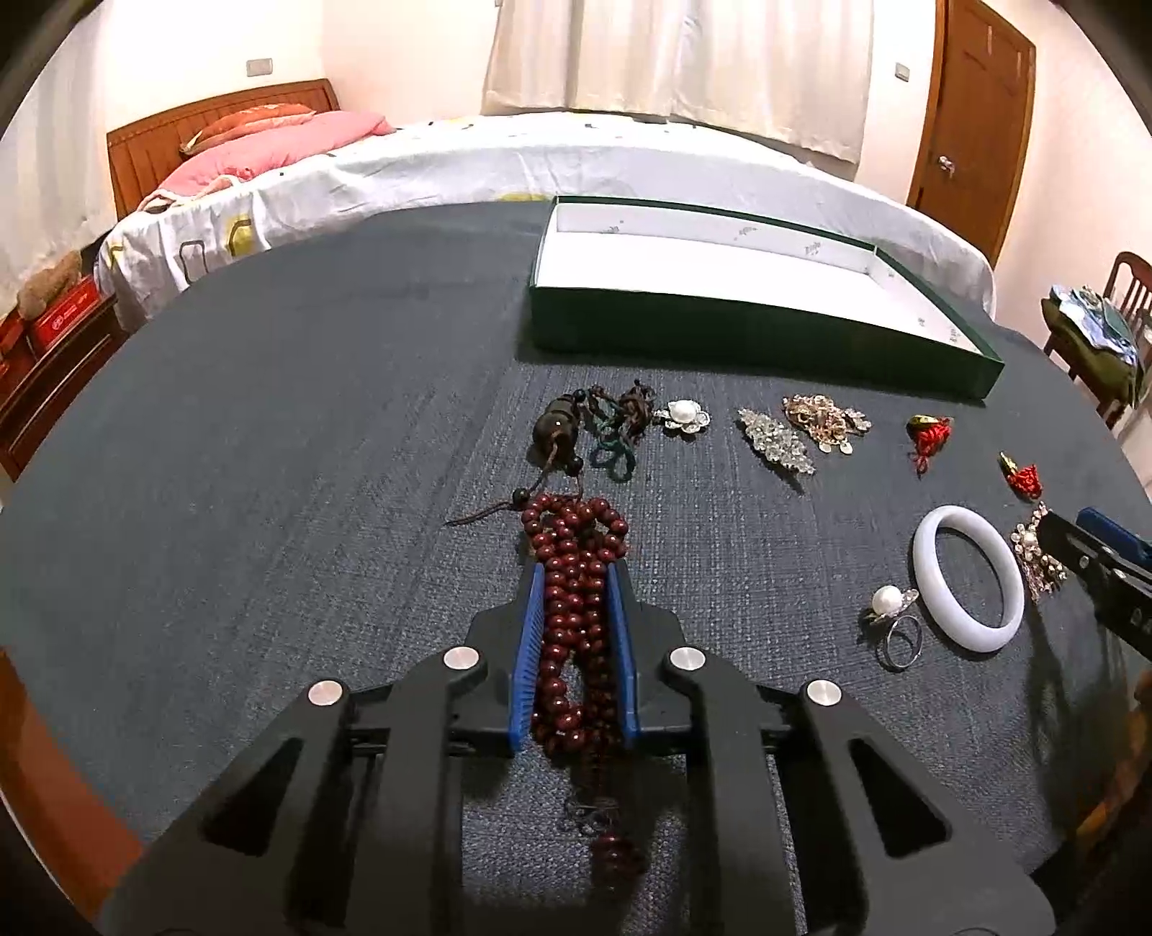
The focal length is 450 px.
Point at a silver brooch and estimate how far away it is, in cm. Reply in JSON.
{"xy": [770, 437], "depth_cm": 17.3}
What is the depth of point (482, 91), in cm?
140.7
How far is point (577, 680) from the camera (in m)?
0.105
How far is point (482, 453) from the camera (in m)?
0.167
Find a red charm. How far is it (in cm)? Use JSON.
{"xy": [929, 433], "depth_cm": 17.6}
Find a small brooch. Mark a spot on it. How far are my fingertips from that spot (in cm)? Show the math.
Where the fingertips would meet: pixel (576, 581), depth ≈ 13.1 cm
Small brooch: pixel (685, 414), depth ≈ 17.9 cm
Ahead = object depth - fingertip depth = 17.9 - 13.1 = 4.8 cm
Right of the fingertips ≈ 4.5 cm
Down from the fingertips ≈ -5.6 cm
Straight-line distance = √(ahead² + right² + down²) = √(4.8² + 4.5² + (-5.6)²) = 8.6 cm
